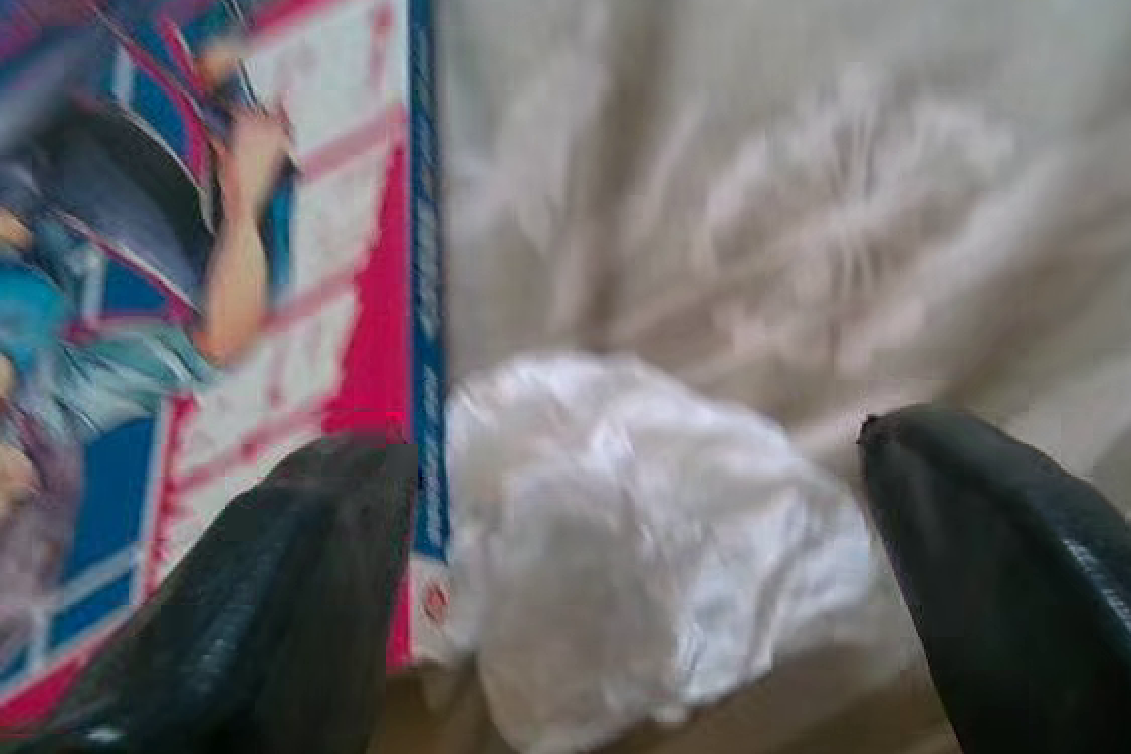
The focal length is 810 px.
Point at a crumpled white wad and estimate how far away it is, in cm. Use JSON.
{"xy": [633, 537], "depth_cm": 12.1}
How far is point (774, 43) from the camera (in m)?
0.156
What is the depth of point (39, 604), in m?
0.136
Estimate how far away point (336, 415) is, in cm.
13.7
